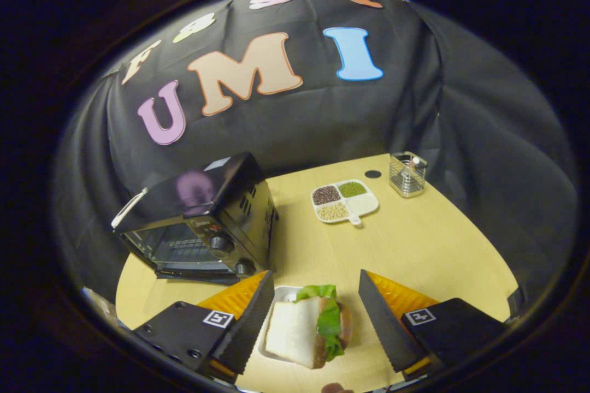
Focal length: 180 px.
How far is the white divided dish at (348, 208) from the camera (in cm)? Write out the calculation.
Real span ≈ 16.0 cm
Opposite edges: (314, 211), (375, 197)
Apparent span = √((375 - 314)² + (211 - 197)²) = 63 px
Distance = focal length · real span / apparent span = 180 · 16.0 / 63 = 45.7 cm
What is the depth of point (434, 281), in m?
0.24
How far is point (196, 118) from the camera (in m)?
0.50
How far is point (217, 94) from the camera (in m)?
0.45
